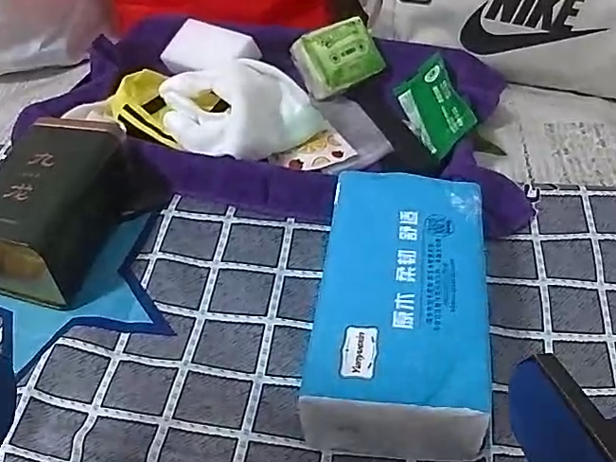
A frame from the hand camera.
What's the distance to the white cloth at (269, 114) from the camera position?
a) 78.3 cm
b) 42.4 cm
b)

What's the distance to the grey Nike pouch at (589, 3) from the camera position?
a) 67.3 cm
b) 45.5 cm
b)

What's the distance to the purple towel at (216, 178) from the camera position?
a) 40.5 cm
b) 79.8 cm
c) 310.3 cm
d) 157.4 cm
a)

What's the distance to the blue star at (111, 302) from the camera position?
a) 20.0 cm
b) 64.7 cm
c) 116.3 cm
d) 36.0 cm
d)

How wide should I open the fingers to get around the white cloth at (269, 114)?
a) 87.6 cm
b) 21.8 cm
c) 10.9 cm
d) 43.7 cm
c)

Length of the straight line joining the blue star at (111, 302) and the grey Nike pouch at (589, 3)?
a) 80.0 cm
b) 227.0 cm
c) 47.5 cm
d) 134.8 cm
c)

